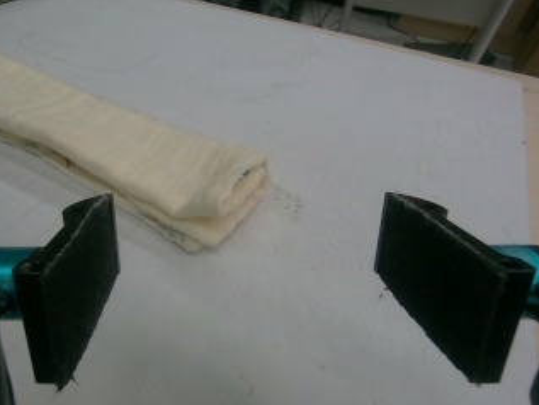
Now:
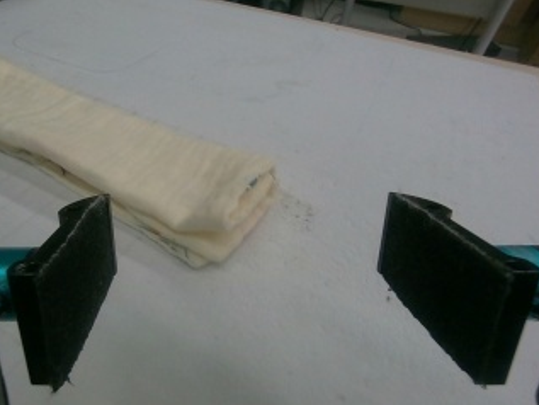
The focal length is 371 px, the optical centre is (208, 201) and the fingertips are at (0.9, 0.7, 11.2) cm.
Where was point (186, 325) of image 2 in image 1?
[181, 304]
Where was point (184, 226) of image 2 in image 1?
[181, 212]
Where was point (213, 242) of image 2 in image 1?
[208, 227]
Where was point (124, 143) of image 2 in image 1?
[127, 137]
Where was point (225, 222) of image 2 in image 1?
[219, 207]
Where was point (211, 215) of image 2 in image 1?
[207, 201]
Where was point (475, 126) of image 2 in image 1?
[458, 128]
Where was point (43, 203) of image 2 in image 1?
[48, 192]
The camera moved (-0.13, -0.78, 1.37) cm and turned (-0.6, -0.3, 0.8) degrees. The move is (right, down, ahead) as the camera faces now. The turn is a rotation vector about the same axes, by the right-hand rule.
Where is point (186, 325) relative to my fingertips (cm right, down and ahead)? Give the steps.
In image 1: (181, 304)
Lens distortion: small
Without the rotation = (181, 304) rotated by (0.6, 0.3, -0.8) degrees = (184, 300)
Shift in y = 300 - 325 = -25 px
Pixels from centre = 300 - 201 = 99 px
Depth = (focal length · move down - pixels from centre · move ahead) / shift = (371 · (-0.78) - 99 · 1.37) / (-25) = (-289.38 - 135.63) / (-25) = -425.01 / (-25) = 17.0 cm
Right of the camera = (x - centre x) · depth / focal length = (186 - 208) · 17.0 / 371 = -1.0 cm
Down from the camera = (y - centre y) · depth / focal length = (325 - 201) · 17.0 / 371 = 5.7 cm
From the fingertips = (right, down, depth) - fingertips = (-1.0, 5.7, 17.0) - (0.9, 0.7, 11.2) = (-1.9, 5.0, 5.8) cm
If I closed now, would that point be between the fingertips? no
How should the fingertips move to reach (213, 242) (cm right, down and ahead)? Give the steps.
In image 1: (208, 227)
Lens distortion: small
Without the rotation = (208, 227) rotated by (0.6, 0.3, -0.8) degrees = (210, 223)
Shift in y = 223 - 242 = -19 px
Pixels from centre = 223 - 201 = 22 px
Depth = (focal length · move down - pixels from centre · move ahead) / shift = (371 · (-0.78) - 22 · 1.37) / (-19) = (-289.38 - 30.14) / (-19) = -319.52 / (-19) = 16.8 cm
Right of the camera = (x - centre x) · depth / focal length = (213 - 208) · 16.8 / 371 = 0.2 cm
Down from the camera = (y - centre y) · depth / focal length = (242 - 201) · 16.8 / 371 = 1.9 cm
From the fingertips = (right, down, depth) - fingertips = (0.2, 1.9, 16.8) - (0.9, 0.7, 11.2) = (-0.7, 1.2, 5.6) cm
If I closed now, would that point be between the fingertips? no
